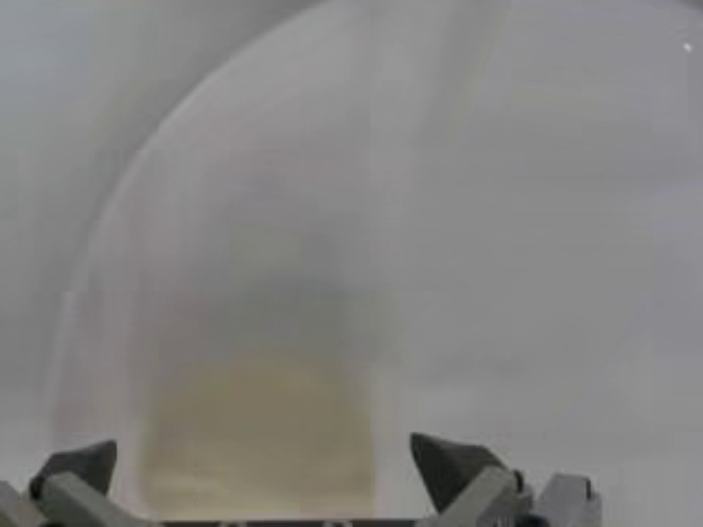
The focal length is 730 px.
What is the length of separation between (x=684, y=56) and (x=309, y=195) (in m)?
0.141

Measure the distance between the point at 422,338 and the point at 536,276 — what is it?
0.049 meters

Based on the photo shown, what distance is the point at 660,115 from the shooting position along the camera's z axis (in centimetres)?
28.4

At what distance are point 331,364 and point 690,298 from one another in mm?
139

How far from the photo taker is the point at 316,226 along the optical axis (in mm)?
261

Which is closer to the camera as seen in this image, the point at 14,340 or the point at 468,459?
the point at 468,459

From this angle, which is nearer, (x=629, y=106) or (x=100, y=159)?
(x=100, y=159)

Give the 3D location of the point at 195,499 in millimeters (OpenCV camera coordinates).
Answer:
(-56, 85, 254)

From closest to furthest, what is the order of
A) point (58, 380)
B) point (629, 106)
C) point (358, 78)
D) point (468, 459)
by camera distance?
1. point (468, 459)
2. point (58, 380)
3. point (358, 78)
4. point (629, 106)

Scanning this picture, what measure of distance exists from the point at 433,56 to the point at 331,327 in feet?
0.332

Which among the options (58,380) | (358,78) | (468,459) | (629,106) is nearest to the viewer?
(468,459)

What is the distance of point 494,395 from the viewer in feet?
0.923

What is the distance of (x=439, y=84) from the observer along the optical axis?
265 millimetres

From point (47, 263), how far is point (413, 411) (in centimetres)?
14.4

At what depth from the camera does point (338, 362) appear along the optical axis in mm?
267

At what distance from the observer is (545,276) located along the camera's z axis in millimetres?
284

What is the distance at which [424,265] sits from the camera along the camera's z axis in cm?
27.3

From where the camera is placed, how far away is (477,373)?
28.0 centimetres

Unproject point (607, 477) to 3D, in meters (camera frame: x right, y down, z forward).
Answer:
(0.096, 0.082, 0.292)

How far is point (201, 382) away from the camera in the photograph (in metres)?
0.253

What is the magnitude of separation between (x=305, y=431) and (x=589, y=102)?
0.156 m

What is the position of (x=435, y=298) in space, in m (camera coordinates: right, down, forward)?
(0.029, 0.013, 0.275)

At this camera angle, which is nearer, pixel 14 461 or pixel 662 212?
pixel 14 461
